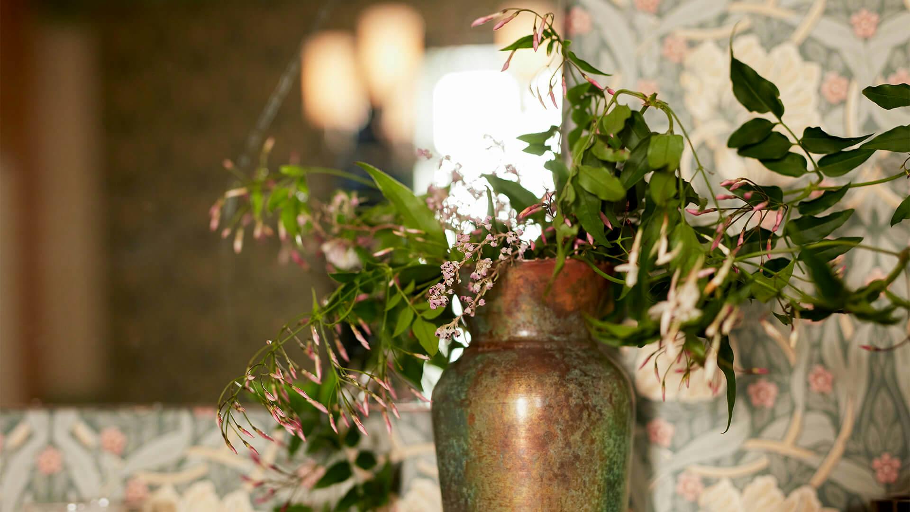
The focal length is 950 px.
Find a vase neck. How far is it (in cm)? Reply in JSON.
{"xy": [541, 304], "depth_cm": 69.7}
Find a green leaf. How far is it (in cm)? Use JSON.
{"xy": [729, 375], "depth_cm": 59.9}
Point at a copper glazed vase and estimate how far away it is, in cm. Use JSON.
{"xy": [534, 402], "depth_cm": 65.9}
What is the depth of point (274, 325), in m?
0.935
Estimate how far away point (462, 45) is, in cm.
92.7
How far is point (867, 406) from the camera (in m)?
0.867
